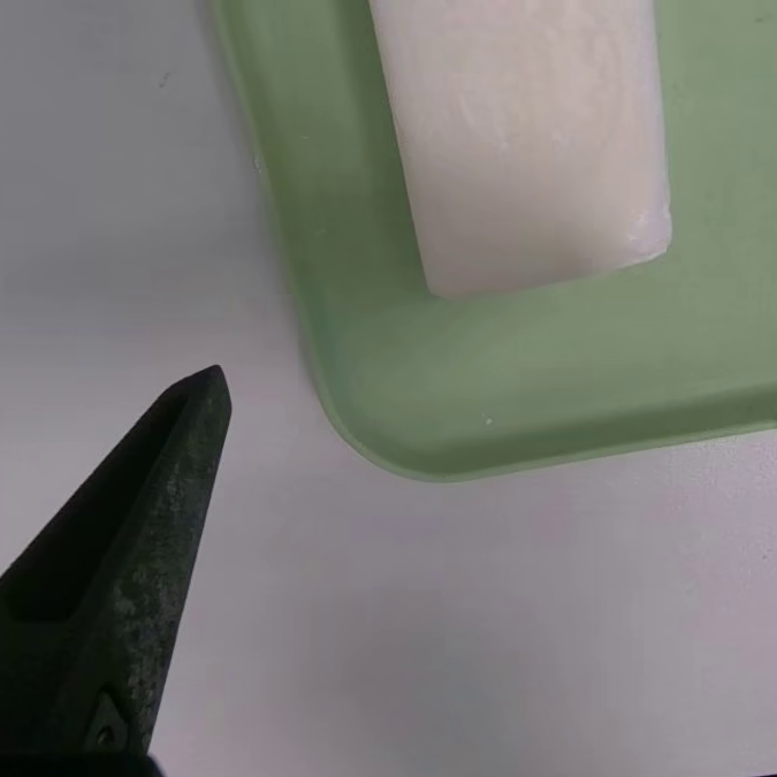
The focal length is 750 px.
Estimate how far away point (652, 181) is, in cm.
16.8
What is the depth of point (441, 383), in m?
0.214
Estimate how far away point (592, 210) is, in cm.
16.9
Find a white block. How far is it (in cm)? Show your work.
Position in the image: (520, 138)
Edges: (399, 150), (665, 127)
Apparent size = sqrt((665 - 399)**2 + (150 - 127)**2) = 267 px
Actual size ~ 6.0 cm
Depth = focal length * actual size / apparent size = 750 * 6.0 / 267 = 16.9 cm
